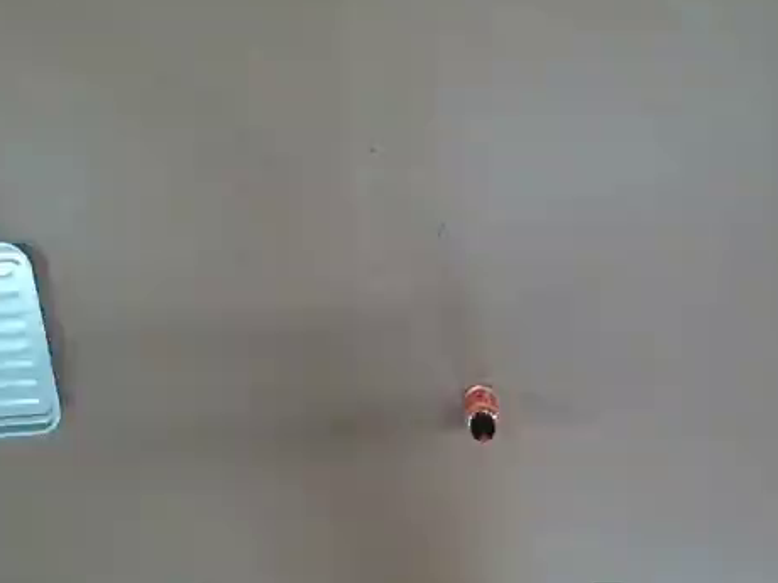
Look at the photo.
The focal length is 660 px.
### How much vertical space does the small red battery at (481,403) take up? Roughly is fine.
92 mm

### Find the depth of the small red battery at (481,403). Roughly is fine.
630 mm

